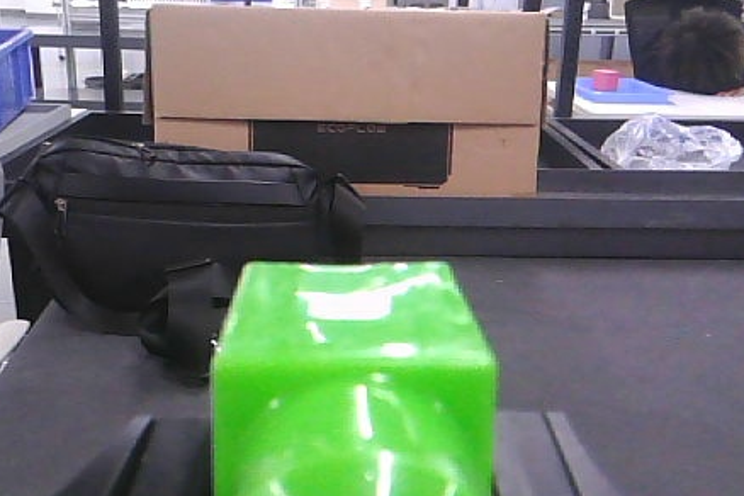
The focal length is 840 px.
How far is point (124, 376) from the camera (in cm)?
72.6
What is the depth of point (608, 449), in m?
0.633
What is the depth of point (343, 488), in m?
0.077
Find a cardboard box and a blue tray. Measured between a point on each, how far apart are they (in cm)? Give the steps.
Cardboard box: pixel (411, 102), depth ≈ 96.3 cm
Blue tray: pixel (615, 97), depth ≈ 222.6 cm
Gap in the image plane ≈ 68.9 cm
Depth gap = 222.6 - 96.3 = 126.3 cm
Distance = sqrt(gap in the image plane^2 + depth gap^2) = sqrt(68.9^2 + 126.3^2) = 143.9 cm
